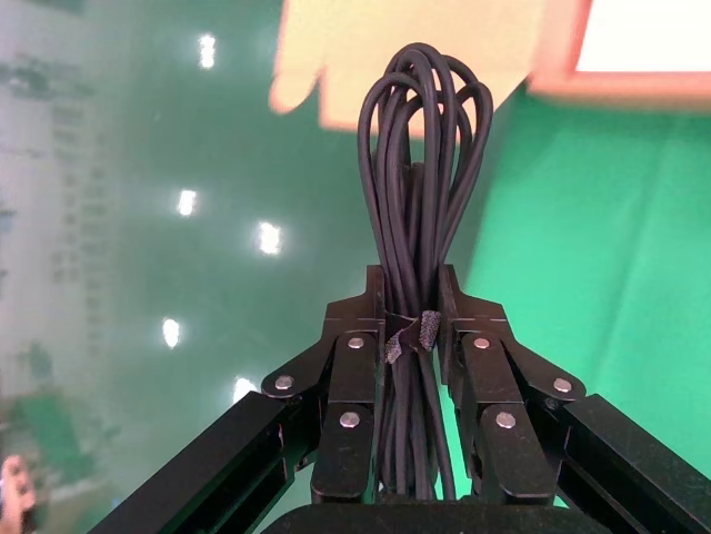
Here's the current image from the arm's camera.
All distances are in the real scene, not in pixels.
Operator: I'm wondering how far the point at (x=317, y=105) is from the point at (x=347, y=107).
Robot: 1.6 inches
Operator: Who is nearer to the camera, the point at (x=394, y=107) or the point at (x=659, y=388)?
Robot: the point at (x=394, y=107)
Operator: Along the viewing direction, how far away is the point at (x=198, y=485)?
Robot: 3.2 inches
